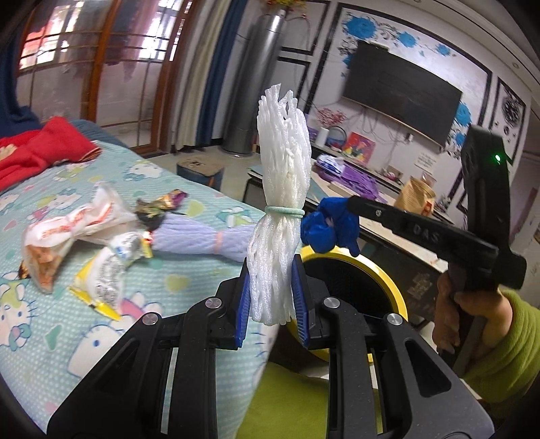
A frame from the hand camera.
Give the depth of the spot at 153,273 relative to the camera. approximately 202 millimeters
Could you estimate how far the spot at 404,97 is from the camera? approximately 1555 millimeters
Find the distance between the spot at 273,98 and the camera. approximately 117 millimeters
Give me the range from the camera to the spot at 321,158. approximately 1127 millimeters
